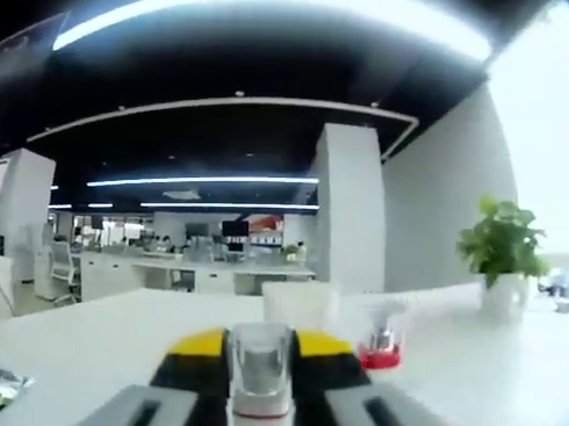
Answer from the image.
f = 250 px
How long would a straight line from the red-banded bottle at (383, 345) to the spot at pixel (63, 208) be?
1: 44 feet
2: 31 feet
3: 63 feet
4: 21 feet

4

How long would a straight line from the spot at pixel (454, 128) to the spot at pixel (329, 275) be?
1: 2 feet
2: 8 feet
3: 3 feet
4: 1 foot

2

How long would a straight line from the spot at pixel (351, 236) to the spot at pixel (418, 166) be?
1: 3 feet
2: 2 feet
3: 5 feet

3

How long would a straight line from the spot at pixel (443, 274) to the spot at pixel (208, 115) be?
1: 28 feet
2: 18 feet
3: 11 feet

3

Distance of the spot at pixel (63, 208) from the lens?
1: 20 feet
2: 6 feet
3: 13 feet
4: 9 feet

3

Distance from camera: which is greater, the spot at pixel (443, 274) or the red-banded bottle at (383, 345)?
1: the spot at pixel (443, 274)
2: the red-banded bottle at (383, 345)

1

